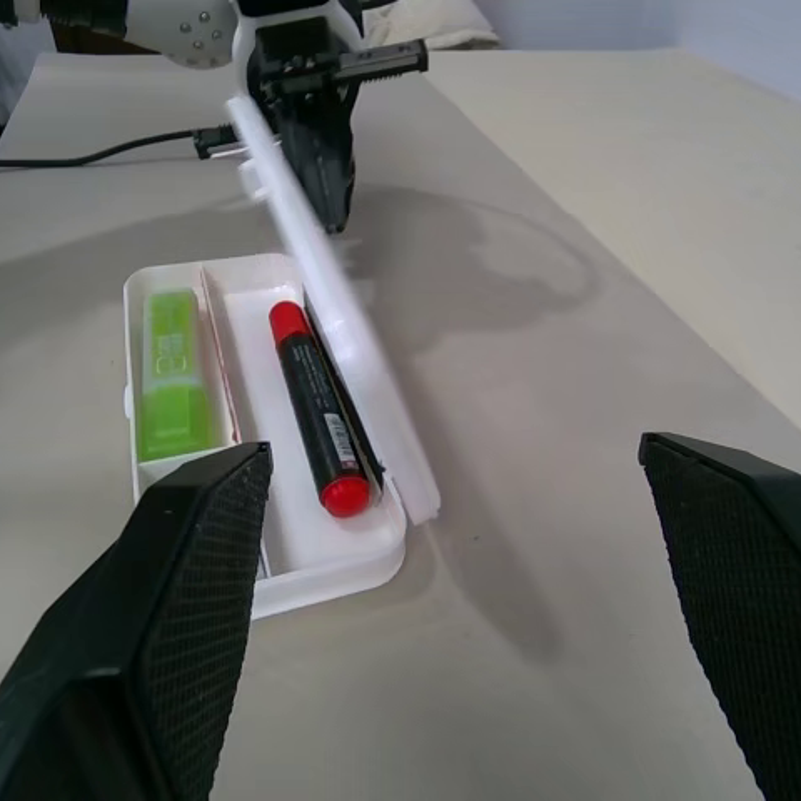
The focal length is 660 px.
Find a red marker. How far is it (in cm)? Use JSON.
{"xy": [342, 484], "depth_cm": 22.1}
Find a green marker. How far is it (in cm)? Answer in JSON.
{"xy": [176, 418], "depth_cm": 24.1}
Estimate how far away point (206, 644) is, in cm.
7.2
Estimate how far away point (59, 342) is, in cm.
30.1
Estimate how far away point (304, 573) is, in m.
0.197
